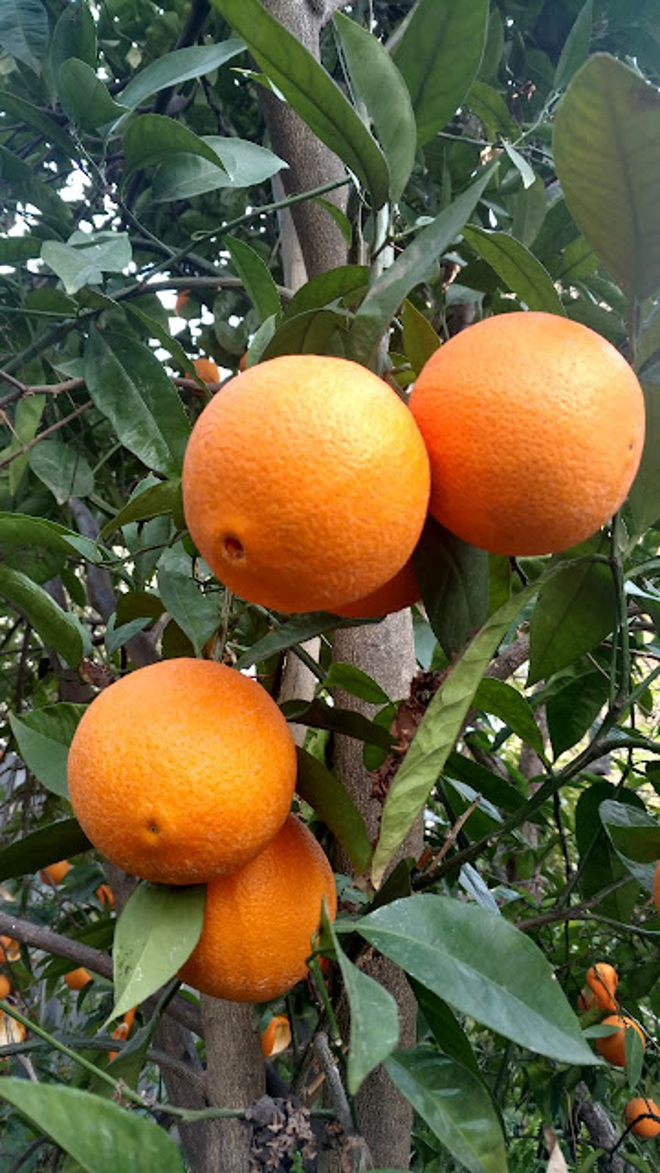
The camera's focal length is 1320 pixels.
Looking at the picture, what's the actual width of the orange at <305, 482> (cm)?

Approx. 7.5 centimeters

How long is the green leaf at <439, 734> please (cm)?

Approx. 10.8 centimeters

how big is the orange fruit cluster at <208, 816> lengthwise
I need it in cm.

Approx. 11.4 centimeters

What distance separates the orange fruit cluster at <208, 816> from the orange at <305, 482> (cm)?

Approx. 11.4 centimeters

